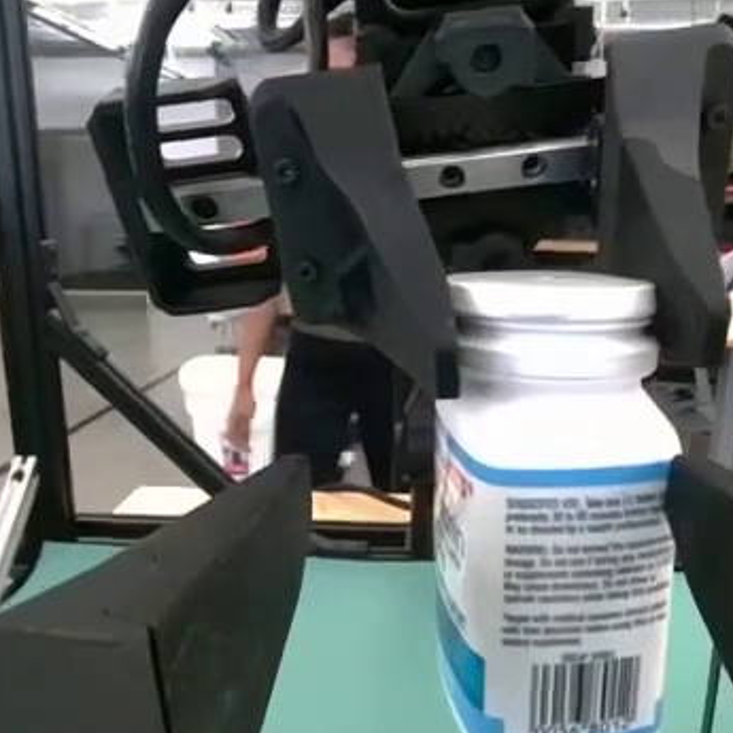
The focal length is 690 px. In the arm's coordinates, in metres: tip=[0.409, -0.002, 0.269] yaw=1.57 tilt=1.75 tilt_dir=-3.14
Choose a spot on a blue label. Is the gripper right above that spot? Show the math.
Blue label: at (557, 517)
Where the gripper would land: (487, 510)
Error right in the image ~ 0.011 m
Error up in the image ~ -0.001 m
Image right, in the arm's axes = (cos(yaw), sin(yaw)) = (cos(1.57), sin(1.57)) = (0.001, 1.000)
Image up, in the arm's axes = (-sin(yaw), cos(yaw)) = (-1.000, 0.001)
Move = error right * image right + error up * image up = 0.011 * (0.001, 1.000) + (-0.001) * (-1.000, 0.001) = (0.001, 0.011) m
Goal = tip + move = (0.409, -0.002) + (0.001, 0.011) = (0.410, 0.009) m
Length of the move = sqrt(0.001**2 + 0.011**2) = 0.011 m
Lined up (within 0.02 m)? 0.011 < 0.02, so yes
